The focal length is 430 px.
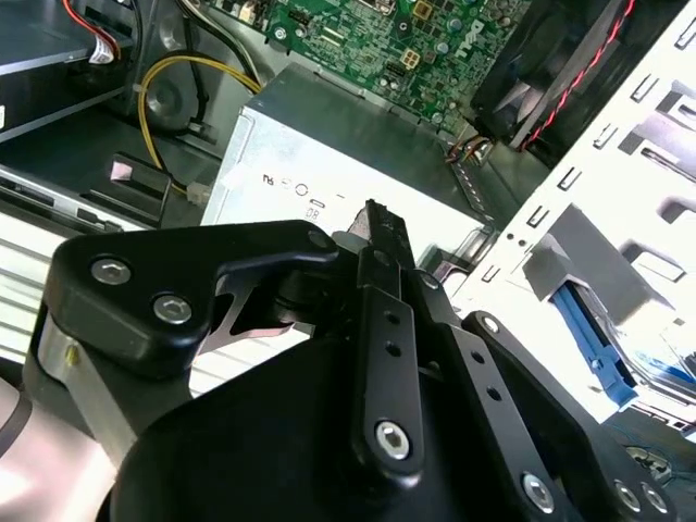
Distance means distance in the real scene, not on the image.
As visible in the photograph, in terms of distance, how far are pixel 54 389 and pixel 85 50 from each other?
25.2cm

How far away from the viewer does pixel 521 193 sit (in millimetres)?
240

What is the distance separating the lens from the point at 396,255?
5.41 inches

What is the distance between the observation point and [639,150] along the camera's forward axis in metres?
0.325

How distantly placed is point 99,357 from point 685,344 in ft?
1.882

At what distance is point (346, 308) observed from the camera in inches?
4.31

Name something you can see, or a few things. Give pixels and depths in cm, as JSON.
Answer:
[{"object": "power supply box", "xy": [326, 151], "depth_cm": 20.6}]

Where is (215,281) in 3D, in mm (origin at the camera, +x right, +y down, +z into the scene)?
(-27, 5, 88)

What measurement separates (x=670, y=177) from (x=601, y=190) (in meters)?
0.054

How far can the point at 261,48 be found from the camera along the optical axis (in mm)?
321

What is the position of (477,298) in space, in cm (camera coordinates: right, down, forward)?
(7.1, 2.2, 23.2)

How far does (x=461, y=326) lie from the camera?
12.2cm

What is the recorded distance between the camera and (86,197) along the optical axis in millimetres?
219

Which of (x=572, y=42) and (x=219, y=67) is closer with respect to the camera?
(x=572, y=42)

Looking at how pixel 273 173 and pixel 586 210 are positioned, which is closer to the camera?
pixel 273 173

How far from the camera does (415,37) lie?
30.2 centimetres

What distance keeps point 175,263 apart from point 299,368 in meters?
0.033

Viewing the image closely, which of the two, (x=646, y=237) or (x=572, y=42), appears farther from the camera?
(x=646, y=237)
